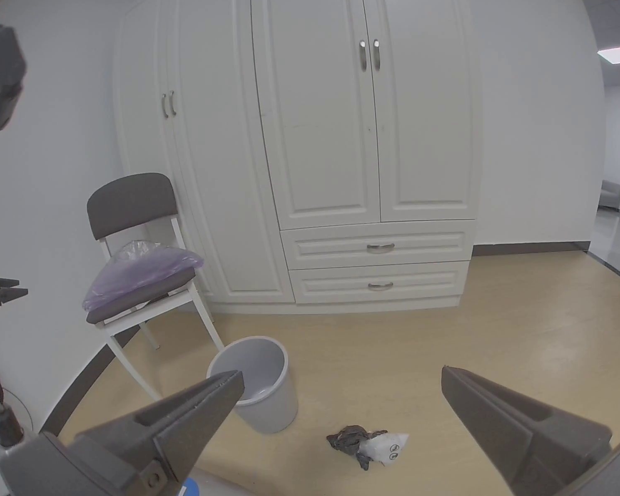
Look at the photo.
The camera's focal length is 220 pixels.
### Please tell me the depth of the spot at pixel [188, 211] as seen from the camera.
approximately 0.921 m

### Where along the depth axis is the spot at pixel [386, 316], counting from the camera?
approximately 0.932 m

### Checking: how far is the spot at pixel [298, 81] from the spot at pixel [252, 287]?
approximately 0.878 m

